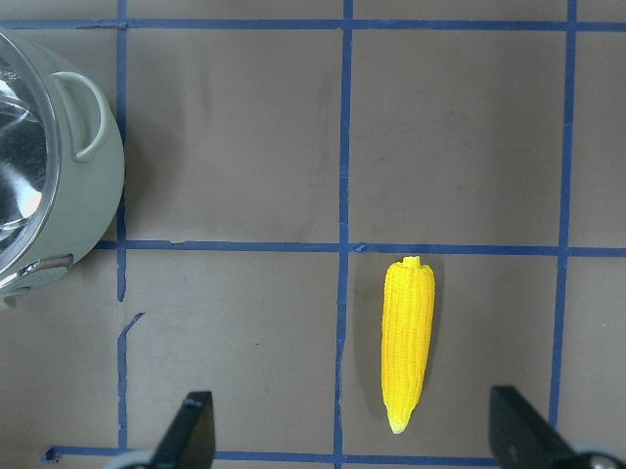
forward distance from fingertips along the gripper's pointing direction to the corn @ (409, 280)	0.29 m
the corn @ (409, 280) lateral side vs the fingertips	right
